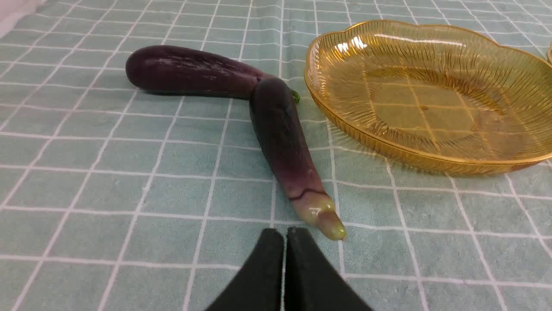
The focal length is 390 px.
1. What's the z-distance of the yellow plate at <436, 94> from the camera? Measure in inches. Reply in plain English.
The distance from the camera to the yellow plate at <436, 94> is 16.0 in.
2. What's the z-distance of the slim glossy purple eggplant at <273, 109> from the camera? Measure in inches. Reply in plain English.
The distance from the camera to the slim glossy purple eggplant at <273, 109> is 12.0 in.
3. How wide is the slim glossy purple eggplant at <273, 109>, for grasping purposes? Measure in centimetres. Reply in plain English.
The slim glossy purple eggplant at <273, 109> has a width of 3.0 cm.
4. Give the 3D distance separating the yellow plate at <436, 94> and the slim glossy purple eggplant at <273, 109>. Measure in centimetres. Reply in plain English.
From the yellow plate at <436, 94> to the slim glossy purple eggplant at <273, 109> it is 19.9 cm.
